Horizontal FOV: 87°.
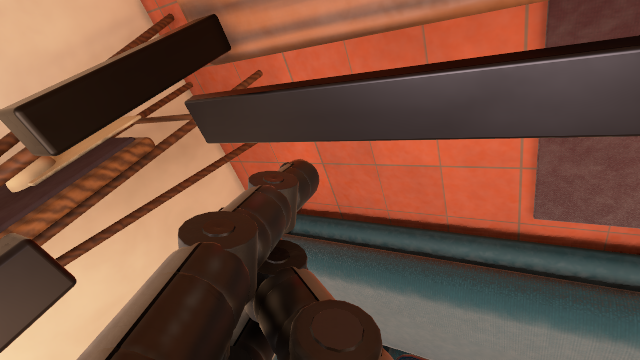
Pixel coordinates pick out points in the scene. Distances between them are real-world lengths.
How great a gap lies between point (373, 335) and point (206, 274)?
42mm

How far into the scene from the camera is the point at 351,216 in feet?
6.389

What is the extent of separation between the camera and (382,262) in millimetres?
1572

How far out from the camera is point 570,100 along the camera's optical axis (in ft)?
1.068

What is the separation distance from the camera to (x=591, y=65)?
0.301m

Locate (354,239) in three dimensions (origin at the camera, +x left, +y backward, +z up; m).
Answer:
(-0.182, -1.769, -0.313)

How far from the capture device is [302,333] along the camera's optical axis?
0.252 ft

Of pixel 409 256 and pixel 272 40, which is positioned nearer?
pixel 272 40

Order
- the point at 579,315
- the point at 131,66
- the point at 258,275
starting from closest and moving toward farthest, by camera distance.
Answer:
the point at 258,275
the point at 131,66
the point at 579,315

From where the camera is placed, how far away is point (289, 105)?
489mm

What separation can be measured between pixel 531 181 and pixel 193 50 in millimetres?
1328

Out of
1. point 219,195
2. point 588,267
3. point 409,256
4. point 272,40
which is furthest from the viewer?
point 219,195

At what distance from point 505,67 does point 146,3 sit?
179.3cm

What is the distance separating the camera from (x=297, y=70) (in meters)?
1.471

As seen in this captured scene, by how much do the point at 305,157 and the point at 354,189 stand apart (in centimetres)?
31.3

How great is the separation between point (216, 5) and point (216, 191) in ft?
5.537

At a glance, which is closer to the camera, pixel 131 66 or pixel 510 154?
pixel 131 66

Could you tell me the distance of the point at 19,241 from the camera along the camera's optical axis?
0.356 meters

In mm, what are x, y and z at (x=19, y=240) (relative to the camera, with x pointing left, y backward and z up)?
(320, -358, -64)

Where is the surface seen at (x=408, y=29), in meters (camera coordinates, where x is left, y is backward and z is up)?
(-0.306, -1.160, 0.520)

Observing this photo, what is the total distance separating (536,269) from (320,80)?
4.394 feet

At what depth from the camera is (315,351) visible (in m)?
0.073

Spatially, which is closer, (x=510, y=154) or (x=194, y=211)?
(x=510, y=154)
